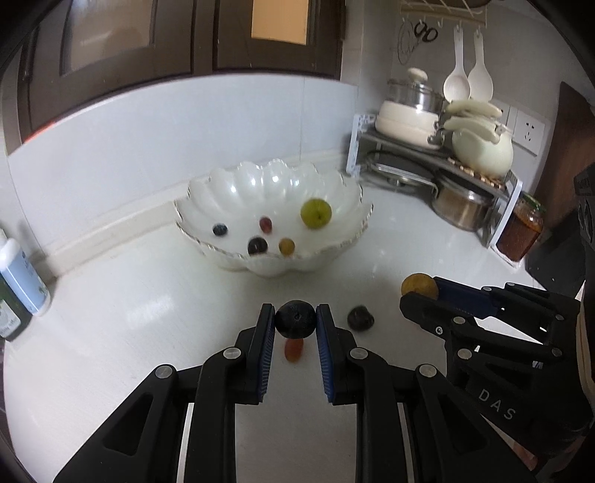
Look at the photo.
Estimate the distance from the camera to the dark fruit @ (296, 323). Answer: 11.4 centimetres.
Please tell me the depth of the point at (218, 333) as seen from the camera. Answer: 22.3 centimetres.
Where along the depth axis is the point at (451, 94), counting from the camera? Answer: 32.9 centimetres.
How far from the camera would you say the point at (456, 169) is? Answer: 34.8 centimetres.
